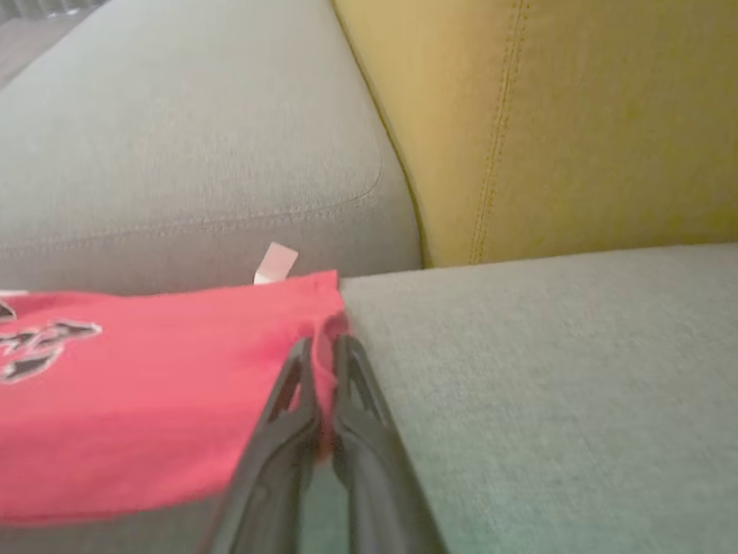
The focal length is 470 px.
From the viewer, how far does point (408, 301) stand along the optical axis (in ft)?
0.86

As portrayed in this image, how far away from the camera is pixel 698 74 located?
0.30 m

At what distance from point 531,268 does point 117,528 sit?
0.25 m

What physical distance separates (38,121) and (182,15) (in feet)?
1.47

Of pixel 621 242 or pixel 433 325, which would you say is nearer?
pixel 433 325

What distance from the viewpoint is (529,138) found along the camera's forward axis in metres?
0.33

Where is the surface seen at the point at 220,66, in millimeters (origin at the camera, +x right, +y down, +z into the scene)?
(-188, -265, 592)

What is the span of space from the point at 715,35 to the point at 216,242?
360 mm

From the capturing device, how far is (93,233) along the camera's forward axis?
380 millimetres

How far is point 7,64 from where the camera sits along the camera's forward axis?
2.05 metres

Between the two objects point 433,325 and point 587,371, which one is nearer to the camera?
point 587,371

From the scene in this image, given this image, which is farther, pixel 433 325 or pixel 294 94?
pixel 294 94

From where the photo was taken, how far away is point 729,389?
0.20 metres

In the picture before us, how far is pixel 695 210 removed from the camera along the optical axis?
373mm

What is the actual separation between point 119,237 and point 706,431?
40.6cm

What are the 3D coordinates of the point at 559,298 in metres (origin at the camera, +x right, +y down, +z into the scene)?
(0.102, 0.012, 0.262)

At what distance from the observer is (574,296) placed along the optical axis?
0.26 metres

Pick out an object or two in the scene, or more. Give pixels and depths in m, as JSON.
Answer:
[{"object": "small white tag", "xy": [274, 262], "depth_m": 0.399}]
